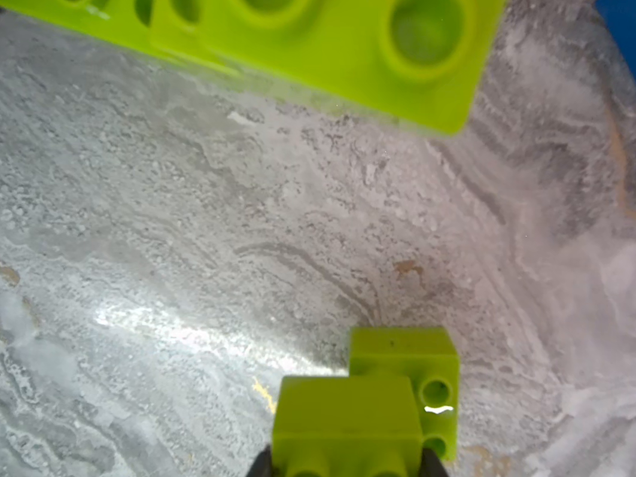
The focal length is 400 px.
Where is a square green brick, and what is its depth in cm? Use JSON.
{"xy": [346, 432], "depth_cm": 8.6}
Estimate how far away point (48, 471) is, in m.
0.149
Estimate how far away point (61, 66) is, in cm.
12.1
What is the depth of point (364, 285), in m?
0.131
